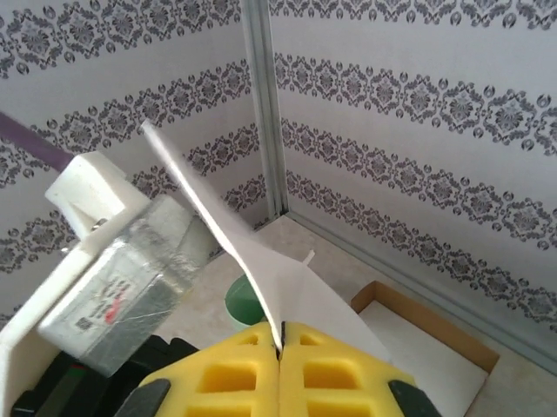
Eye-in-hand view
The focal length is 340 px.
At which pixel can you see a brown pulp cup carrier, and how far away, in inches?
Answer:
not in frame
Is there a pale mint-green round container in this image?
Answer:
yep
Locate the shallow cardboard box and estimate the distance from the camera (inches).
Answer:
435,339, 21.6 in
